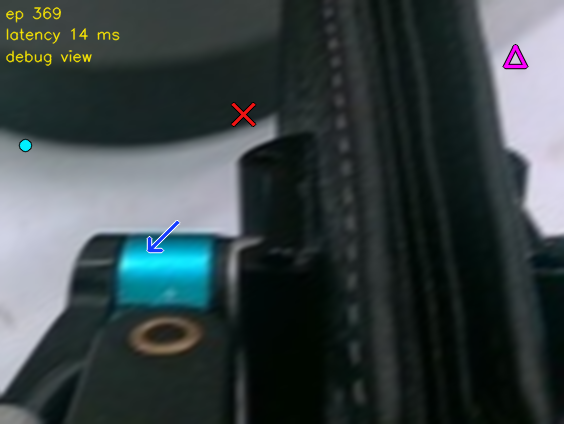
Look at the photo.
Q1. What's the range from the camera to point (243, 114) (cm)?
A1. 22.9 centimeters

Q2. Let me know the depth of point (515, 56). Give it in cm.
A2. 26.3 centimeters

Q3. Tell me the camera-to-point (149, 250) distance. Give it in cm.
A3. 9.6 centimeters

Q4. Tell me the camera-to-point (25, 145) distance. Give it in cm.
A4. 22.8 centimeters

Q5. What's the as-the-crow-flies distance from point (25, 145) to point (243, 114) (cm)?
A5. 5.9 centimeters

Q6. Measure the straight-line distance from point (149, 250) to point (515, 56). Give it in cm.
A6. 19.6 centimeters

